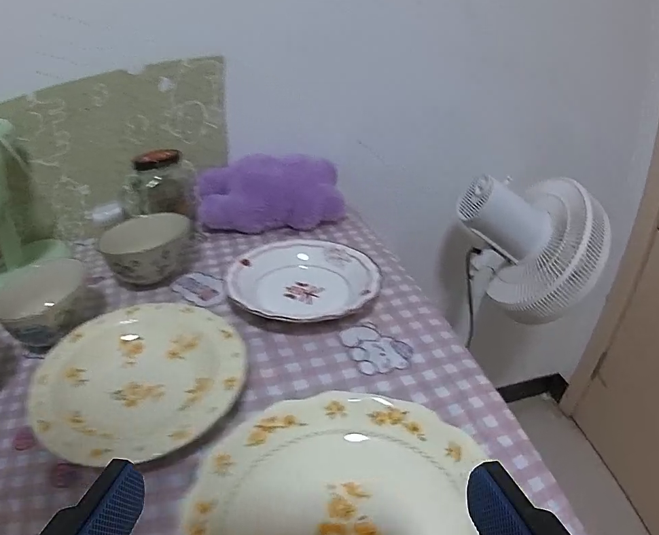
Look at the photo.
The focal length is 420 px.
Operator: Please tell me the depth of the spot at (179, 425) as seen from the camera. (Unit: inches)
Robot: About 10.9 in
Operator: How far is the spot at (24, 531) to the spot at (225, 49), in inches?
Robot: About 26.3 in
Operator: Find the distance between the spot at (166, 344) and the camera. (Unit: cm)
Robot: About 38.8 cm
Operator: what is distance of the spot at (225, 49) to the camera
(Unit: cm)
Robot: About 58.8 cm
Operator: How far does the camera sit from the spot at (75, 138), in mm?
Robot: About 575 mm
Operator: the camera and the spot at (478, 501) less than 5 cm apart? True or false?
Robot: False
